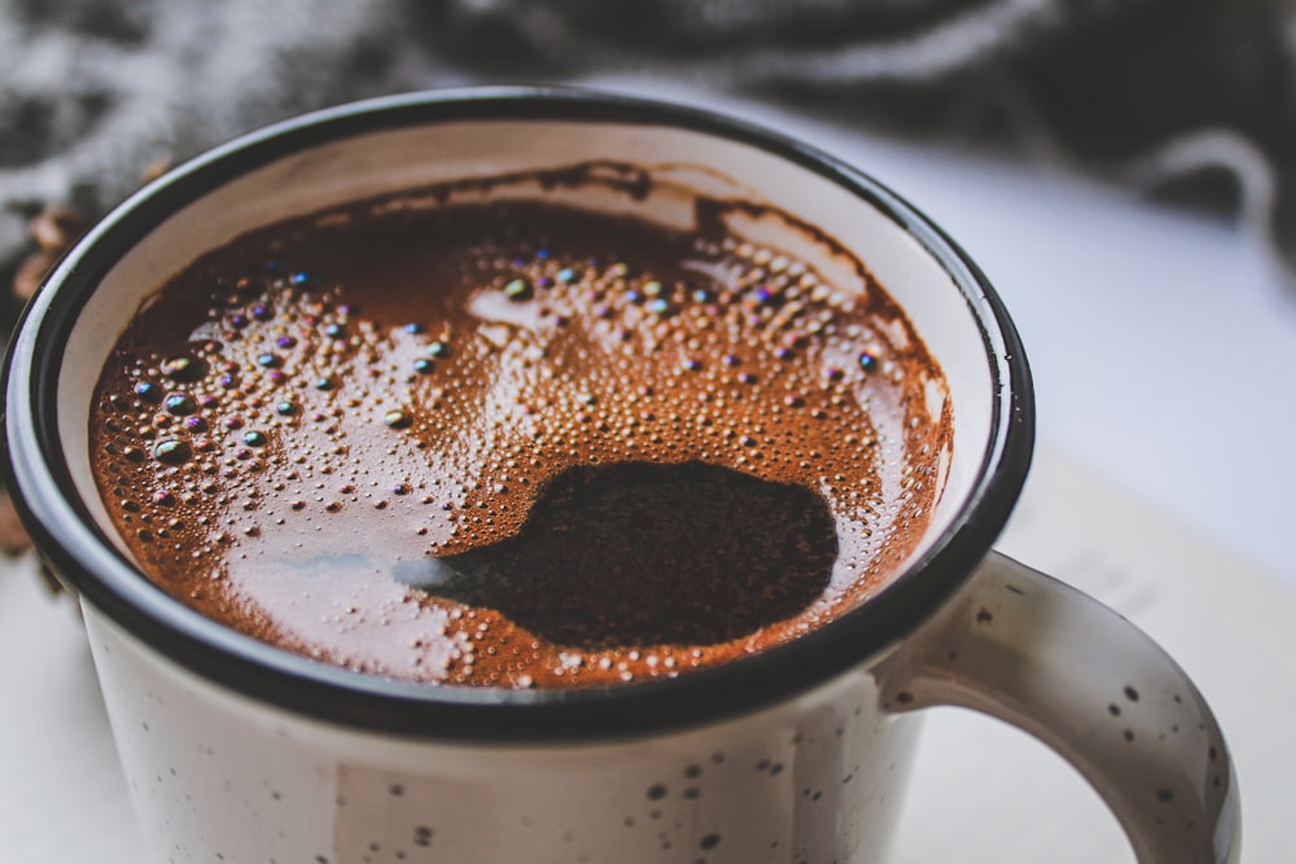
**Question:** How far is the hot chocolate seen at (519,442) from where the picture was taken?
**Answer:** 168 millimeters

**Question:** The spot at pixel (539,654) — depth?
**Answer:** 149 millimeters

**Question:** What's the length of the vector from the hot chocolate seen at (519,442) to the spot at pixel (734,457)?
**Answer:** 18 millimeters

